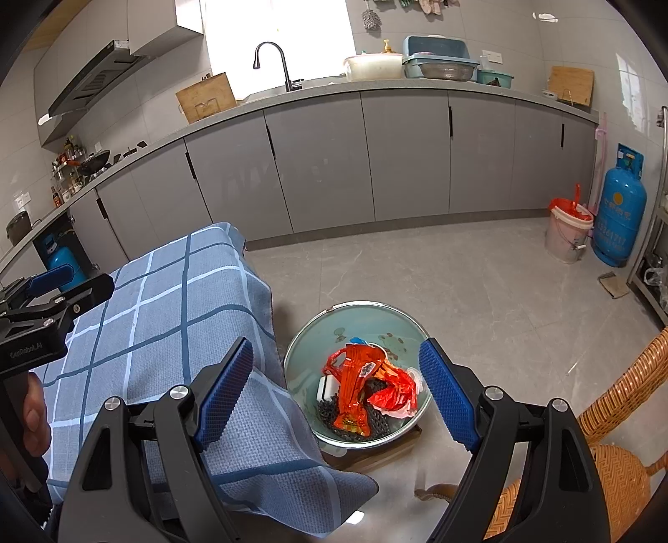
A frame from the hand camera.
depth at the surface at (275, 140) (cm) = 101.7
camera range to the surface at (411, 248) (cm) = 118.8
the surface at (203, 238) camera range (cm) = 50.3
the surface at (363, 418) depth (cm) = 37.2
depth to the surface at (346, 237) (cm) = 134.6
